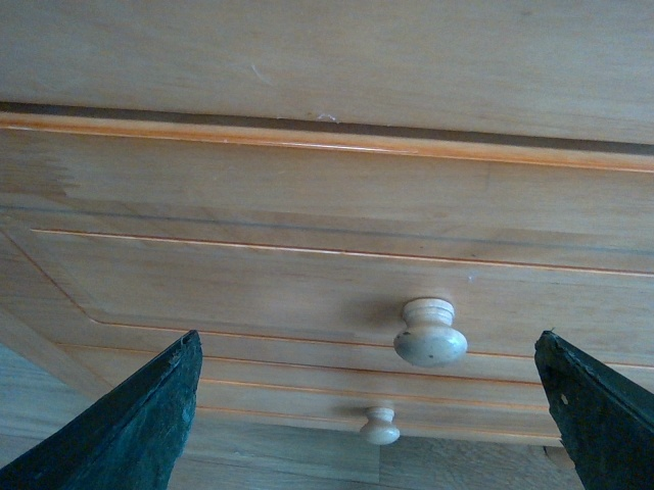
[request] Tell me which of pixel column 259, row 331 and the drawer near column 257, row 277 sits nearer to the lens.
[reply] drawer near column 257, row 277
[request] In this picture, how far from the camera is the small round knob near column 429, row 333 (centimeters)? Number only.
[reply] 13.1
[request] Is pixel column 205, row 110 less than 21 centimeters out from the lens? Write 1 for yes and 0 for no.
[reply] 1
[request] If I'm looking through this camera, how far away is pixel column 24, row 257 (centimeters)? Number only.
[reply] 14.5
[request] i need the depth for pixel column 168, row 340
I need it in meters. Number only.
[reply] 0.198
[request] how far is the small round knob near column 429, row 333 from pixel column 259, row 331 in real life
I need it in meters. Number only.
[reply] 0.080
